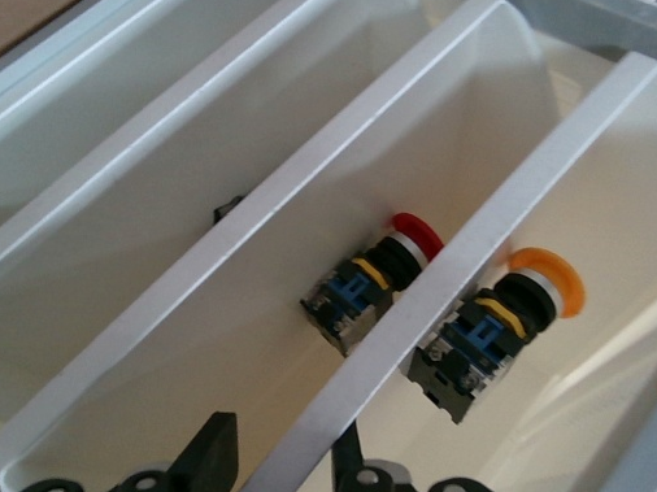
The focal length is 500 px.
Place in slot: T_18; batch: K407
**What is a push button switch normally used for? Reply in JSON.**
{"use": "controlling an electrical circuit by pressing it"}

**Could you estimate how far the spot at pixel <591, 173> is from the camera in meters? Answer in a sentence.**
The camera is separated from the spot at pixel <591, 173> by 0.224 m.

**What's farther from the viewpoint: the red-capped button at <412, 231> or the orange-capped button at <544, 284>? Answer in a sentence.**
Between the red-capped button at <412, 231> and the orange-capped button at <544, 284>, the greater distance from the camera belongs to the red-capped button.

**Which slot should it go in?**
It should go in slot T_18.

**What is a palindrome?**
A palindrome is a word or phrase that reads the same forwards and backwards.

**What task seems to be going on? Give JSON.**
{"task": "sorting or picking parts in a divided container"}

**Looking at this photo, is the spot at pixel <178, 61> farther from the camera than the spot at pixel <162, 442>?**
yes

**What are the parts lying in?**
A pale container with dividers

